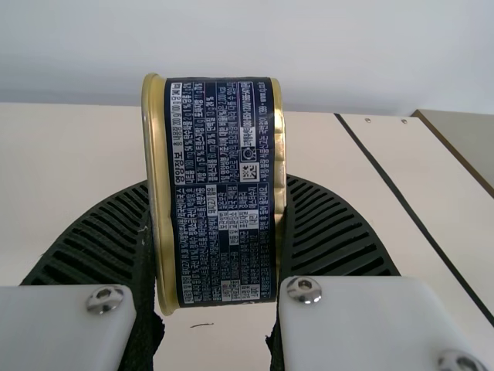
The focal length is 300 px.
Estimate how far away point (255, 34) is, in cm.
47.6
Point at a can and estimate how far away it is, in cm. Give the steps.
Pixel: (214, 131)
Endpoints: (209, 78), (229, 303)
Apparent size = sqrt((229 - 209)^2 + (303 - 78)^2) = 226 px
Actual size: about 8.0 cm
Distance from the camera = focal length * actual size / apparent size = 300 * 8.0 / 226 = 10.6 cm
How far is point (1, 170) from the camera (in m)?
0.32
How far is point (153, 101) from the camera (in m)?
0.10
